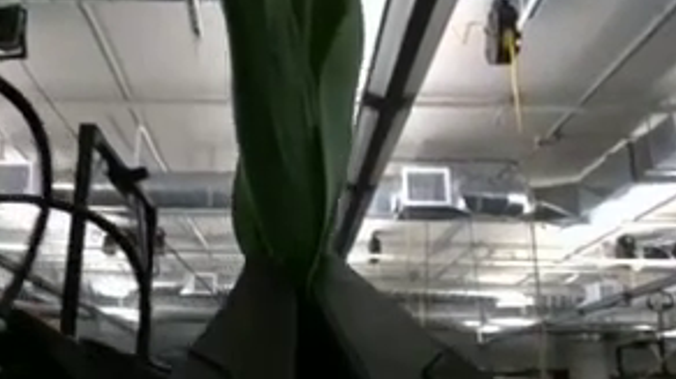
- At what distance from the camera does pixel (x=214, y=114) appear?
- 439.0 centimetres
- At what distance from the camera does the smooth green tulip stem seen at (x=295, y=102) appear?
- 10.2 centimetres
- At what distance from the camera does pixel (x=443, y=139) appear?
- 483.4 centimetres
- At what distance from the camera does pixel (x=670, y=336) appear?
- 586.0 centimetres
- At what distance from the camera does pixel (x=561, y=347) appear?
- 584.9 centimetres
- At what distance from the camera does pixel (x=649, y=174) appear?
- 490.0 centimetres
